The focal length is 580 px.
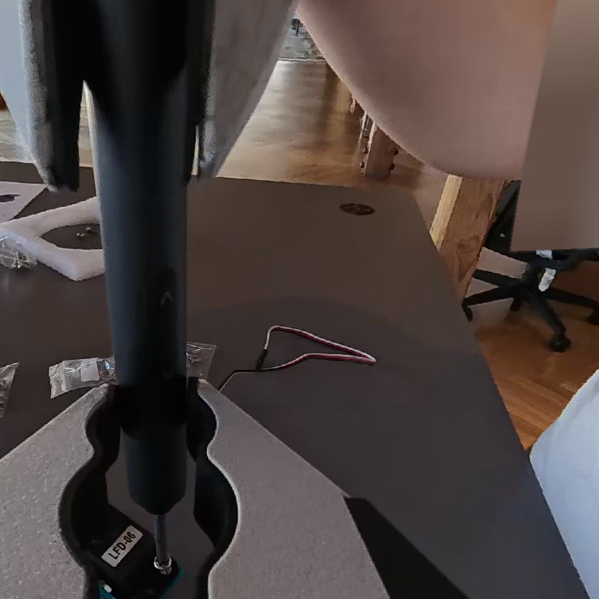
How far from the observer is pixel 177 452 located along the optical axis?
13.3 cm

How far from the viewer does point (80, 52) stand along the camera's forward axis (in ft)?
0.312

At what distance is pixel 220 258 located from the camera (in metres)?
0.513

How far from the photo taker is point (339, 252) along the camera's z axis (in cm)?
55.6

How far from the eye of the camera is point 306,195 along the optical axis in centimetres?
69.3

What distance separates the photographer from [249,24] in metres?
0.093

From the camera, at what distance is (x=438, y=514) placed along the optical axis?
0.277 metres

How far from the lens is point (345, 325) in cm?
43.4
